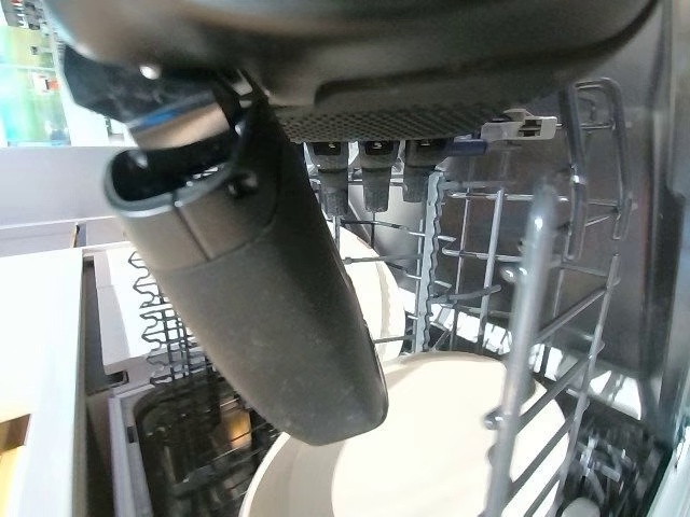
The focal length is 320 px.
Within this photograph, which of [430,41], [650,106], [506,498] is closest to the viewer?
[430,41]

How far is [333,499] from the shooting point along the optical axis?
0.212m

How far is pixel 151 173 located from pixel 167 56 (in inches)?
0.69

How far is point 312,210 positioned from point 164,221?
2.4 cm

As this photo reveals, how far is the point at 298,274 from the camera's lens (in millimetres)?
57

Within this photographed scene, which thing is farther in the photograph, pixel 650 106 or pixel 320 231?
pixel 650 106

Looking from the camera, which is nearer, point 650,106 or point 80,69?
point 80,69

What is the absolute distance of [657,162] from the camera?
0.220m

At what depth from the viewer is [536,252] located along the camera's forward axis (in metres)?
0.092

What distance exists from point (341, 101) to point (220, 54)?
0.022m

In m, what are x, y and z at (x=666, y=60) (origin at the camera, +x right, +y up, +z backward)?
(0.197, 0.126, -0.195)

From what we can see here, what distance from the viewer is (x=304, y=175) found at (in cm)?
6.1

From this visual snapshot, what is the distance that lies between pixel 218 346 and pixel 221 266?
0.022 m

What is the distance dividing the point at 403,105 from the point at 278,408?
71 millimetres

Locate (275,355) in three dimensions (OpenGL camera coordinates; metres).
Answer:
(-0.014, -0.018, -0.065)

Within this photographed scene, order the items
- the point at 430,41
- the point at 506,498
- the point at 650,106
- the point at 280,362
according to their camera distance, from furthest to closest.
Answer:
1. the point at 650,106
2. the point at 506,498
3. the point at 280,362
4. the point at 430,41

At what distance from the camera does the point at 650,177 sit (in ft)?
0.733

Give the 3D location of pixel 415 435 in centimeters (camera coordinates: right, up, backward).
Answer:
(4.7, -11.3, -21.8)

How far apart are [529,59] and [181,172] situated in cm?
5.7

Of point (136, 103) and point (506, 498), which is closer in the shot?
point (136, 103)

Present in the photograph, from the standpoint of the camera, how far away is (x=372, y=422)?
8.5cm

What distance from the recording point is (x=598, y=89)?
205 mm

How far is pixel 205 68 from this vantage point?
0.153ft
